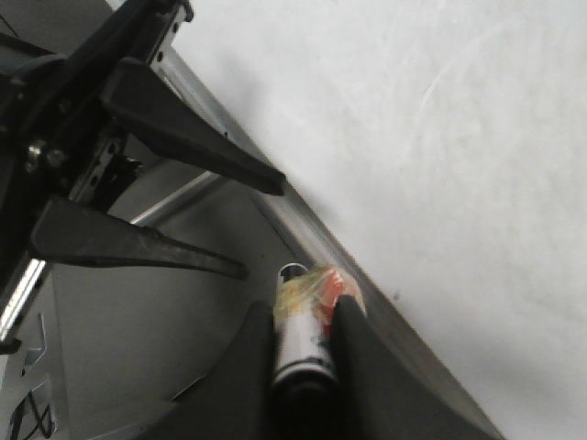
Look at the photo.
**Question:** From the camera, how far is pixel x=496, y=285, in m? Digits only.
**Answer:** 0.184

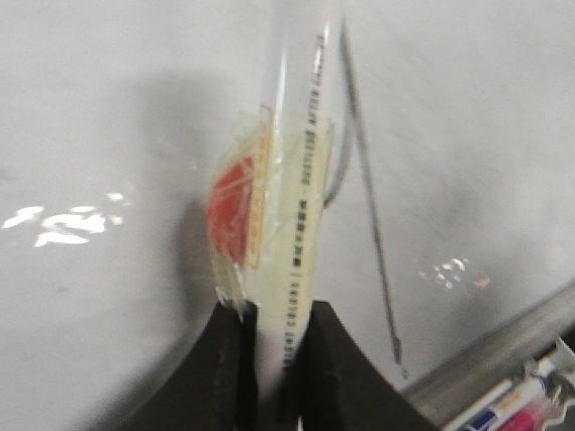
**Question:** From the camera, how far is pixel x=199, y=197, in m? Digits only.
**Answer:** 0.143

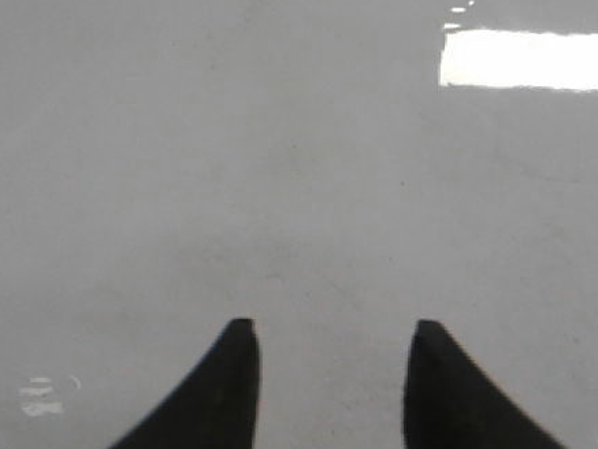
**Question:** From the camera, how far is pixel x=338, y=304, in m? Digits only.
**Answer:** 0.247

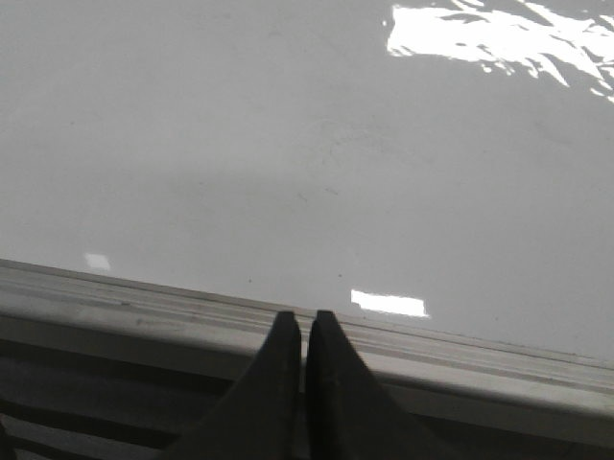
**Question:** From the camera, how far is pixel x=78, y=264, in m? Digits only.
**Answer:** 0.187

